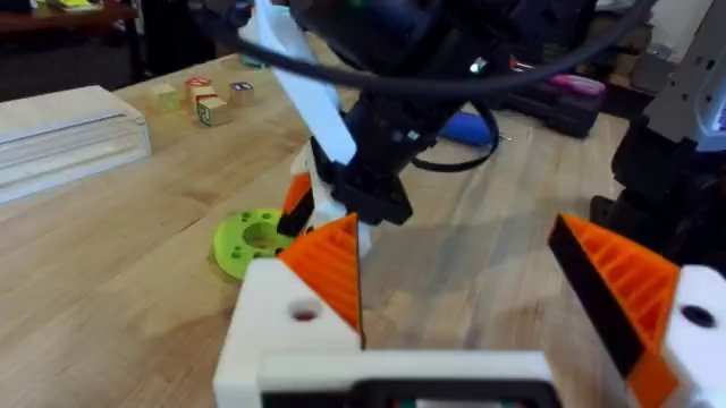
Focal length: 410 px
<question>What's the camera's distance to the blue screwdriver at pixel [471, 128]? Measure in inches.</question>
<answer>24.4in</answer>
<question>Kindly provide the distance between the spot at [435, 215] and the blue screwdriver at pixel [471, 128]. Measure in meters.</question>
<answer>0.203m</answer>
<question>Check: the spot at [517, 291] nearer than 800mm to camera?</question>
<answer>yes</answer>
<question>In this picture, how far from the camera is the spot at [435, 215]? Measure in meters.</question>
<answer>0.484m</answer>
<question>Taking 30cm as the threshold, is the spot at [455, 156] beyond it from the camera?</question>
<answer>yes</answer>
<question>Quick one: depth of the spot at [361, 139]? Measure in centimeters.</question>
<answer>27.4cm</answer>
